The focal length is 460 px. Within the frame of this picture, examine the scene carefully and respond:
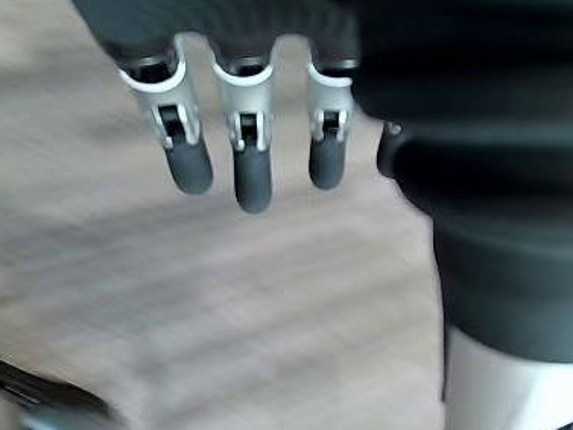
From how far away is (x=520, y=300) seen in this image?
0.377 ft

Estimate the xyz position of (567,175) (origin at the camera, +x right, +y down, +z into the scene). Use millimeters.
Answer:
(54, -7, 90)

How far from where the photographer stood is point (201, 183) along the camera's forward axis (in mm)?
198

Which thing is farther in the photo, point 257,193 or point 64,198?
point 64,198

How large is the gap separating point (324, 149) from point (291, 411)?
0.515 m

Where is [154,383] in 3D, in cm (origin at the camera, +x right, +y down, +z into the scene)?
(-16.6, 21.2, 56.7)

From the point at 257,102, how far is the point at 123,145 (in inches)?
17.22

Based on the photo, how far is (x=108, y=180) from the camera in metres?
0.570

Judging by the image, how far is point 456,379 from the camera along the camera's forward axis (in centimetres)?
14.0

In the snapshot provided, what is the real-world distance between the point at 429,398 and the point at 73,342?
1.741 feet

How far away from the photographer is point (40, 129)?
1.806 ft

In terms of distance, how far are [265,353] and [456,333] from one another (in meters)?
0.517

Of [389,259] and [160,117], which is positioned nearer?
[160,117]

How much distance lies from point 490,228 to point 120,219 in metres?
0.546

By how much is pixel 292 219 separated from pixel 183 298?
18.3 centimetres

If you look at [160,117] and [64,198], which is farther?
[64,198]

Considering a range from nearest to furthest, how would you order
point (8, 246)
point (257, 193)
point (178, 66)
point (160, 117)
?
point (178, 66) → point (160, 117) → point (257, 193) → point (8, 246)

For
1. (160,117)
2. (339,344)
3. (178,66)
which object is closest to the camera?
(178,66)

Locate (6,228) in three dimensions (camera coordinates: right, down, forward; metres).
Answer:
(-0.308, 0.017, 0.528)

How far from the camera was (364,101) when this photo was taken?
66 mm

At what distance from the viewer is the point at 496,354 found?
12.6 cm

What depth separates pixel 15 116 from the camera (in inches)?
21.39

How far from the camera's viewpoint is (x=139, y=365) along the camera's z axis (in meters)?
0.562
